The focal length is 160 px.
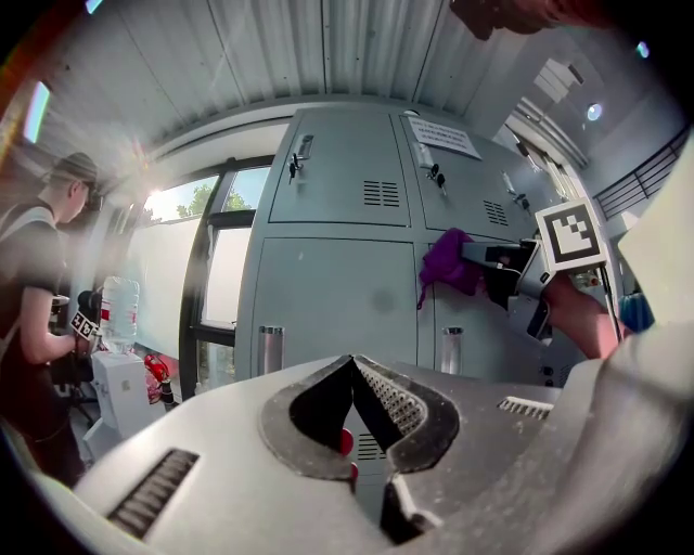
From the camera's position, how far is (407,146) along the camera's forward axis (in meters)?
0.330

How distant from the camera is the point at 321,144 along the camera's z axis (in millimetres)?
322

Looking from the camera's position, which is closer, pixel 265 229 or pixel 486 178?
pixel 265 229

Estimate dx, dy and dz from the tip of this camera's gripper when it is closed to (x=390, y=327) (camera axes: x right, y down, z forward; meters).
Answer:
(0.057, 0.025, 0.127)

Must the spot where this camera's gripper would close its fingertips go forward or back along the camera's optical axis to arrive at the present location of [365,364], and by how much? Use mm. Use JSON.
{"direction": "back", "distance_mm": 19}

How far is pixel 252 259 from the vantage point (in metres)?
0.255

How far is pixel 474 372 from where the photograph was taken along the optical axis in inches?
8.71

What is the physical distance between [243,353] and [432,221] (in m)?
0.401

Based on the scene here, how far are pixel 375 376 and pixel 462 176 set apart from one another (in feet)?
1.535

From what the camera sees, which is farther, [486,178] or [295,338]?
[486,178]

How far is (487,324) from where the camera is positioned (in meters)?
0.240

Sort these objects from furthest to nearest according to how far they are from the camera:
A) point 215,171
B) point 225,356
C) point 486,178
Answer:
point 215,171
point 225,356
point 486,178

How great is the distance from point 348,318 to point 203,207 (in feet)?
5.466

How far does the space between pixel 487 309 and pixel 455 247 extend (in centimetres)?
14.5

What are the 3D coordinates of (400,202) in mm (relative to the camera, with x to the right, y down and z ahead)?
(100, -142, 289)

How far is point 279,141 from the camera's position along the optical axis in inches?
42.17

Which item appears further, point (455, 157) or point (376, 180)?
point (455, 157)

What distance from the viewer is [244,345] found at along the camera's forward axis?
0.223m

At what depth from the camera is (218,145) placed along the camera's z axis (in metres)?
0.966

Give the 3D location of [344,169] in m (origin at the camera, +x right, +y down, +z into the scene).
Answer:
(-0.008, -0.222, 0.304)

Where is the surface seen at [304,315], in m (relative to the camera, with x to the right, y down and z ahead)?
(-0.066, 0.060, 0.238)

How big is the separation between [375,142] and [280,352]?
484 millimetres

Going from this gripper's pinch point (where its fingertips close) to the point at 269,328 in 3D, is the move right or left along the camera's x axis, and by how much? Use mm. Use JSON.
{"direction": "left", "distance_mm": 129}

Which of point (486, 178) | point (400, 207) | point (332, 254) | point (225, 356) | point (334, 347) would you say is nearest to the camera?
point (334, 347)

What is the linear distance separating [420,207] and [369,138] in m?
0.231

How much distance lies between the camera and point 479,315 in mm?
244

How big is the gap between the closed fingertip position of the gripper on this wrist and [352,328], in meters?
0.128
